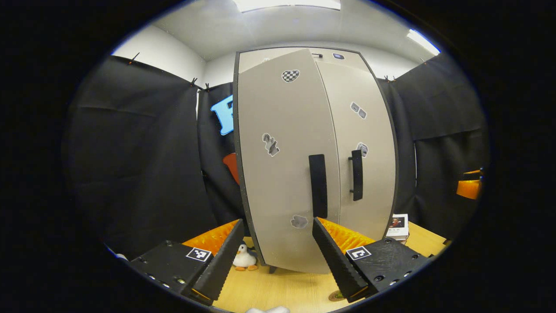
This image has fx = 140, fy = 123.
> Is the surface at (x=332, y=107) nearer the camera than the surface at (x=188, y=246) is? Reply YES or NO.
NO
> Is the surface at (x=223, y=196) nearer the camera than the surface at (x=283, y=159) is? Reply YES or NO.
NO
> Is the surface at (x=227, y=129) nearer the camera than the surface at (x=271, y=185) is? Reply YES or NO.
NO
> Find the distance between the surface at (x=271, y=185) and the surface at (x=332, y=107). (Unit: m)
roughly 0.251 meters
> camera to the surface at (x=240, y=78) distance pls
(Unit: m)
Close to 0.375 meters.
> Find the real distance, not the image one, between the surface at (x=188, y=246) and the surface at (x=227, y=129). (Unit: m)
Around 1.013 meters, point to point.
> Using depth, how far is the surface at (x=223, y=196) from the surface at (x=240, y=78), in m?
Straight line: 0.955 meters.
